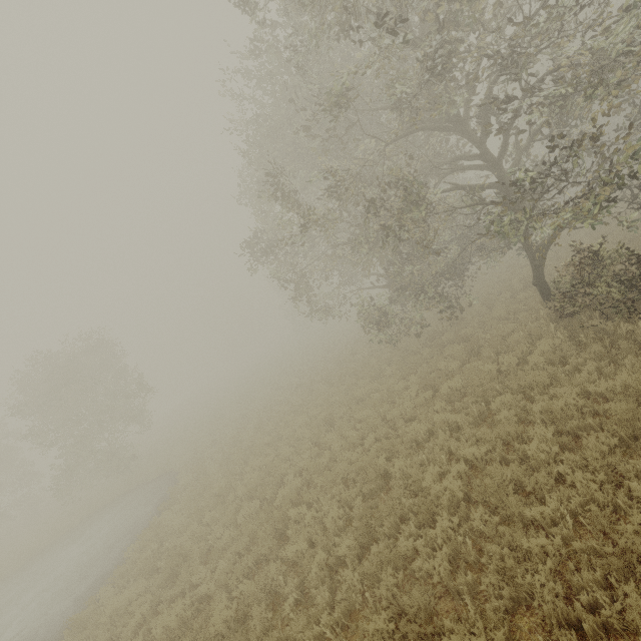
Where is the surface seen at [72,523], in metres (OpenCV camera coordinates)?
(-16.25, 13.30, 21.02)

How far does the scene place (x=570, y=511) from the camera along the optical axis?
207 inches

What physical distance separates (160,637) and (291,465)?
18.4ft

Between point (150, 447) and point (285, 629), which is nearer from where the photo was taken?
point (285, 629)

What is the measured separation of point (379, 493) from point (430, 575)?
2648mm

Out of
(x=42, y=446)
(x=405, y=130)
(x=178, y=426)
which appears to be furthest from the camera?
(x=178, y=426)

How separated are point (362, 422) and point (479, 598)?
7340mm

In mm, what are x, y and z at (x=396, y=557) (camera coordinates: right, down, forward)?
(1407, 4408, 5965)

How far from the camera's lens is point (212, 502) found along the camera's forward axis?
12.2 meters

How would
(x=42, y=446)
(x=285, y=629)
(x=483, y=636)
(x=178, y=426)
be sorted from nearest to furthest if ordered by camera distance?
1. (x=483, y=636)
2. (x=285, y=629)
3. (x=42, y=446)
4. (x=178, y=426)

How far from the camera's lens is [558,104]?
29.0ft

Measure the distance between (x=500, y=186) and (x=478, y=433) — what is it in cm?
910

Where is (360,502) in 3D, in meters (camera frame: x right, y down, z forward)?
(0.98, 4.48, 7.90)

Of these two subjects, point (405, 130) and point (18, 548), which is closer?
point (405, 130)

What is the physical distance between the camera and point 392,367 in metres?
15.5

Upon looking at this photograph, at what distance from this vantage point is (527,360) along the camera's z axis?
1005 cm

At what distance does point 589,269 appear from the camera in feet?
29.7

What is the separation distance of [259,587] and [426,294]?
505 inches

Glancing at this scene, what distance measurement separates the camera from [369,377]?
16625 millimetres

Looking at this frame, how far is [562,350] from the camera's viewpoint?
31.3 ft

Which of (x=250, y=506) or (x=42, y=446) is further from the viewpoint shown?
(x=42, y=446)

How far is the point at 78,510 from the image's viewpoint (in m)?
23.3

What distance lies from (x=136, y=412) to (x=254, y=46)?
24.1m
